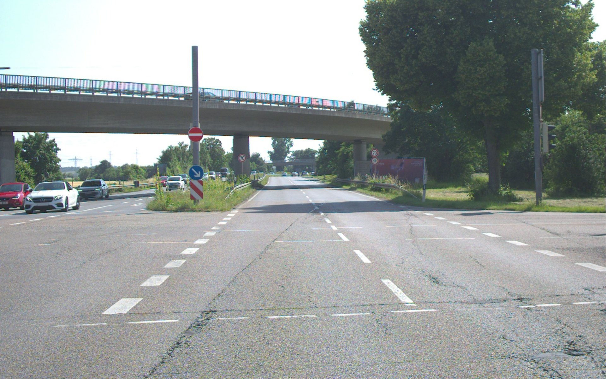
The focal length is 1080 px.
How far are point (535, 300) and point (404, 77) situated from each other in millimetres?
39913

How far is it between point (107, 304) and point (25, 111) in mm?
61025

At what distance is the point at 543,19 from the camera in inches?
1965

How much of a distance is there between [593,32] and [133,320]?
44.1 metres

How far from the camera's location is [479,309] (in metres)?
11.9

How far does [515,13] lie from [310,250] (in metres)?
32.6

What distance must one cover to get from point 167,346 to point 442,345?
95.2 inches

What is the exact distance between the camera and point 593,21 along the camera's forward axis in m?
50.5

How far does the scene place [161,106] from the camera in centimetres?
7981

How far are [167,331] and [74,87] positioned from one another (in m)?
63.5

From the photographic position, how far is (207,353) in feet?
29.9

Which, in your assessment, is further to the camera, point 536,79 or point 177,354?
point 536,79

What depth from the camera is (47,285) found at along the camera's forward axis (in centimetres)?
1472

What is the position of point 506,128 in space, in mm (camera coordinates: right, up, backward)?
(10505, 2914, -55236)

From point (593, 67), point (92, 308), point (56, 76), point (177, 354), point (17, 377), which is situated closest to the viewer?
point (17, 377)

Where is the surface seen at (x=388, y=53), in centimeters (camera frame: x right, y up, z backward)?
(431, 649, -5335)

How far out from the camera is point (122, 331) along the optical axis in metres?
10.3

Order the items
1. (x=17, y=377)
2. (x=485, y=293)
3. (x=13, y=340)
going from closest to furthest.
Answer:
(x=17, y=377)
(x=13, y=340)
(x=485, y=293)

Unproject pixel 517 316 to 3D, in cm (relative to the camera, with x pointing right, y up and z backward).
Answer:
(230, -138, -1151)

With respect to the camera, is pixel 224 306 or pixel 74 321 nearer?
pixel 74 321

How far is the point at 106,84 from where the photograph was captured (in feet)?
238

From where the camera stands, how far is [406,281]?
49.7 ft

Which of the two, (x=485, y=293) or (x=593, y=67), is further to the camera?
(x=593, y=67)
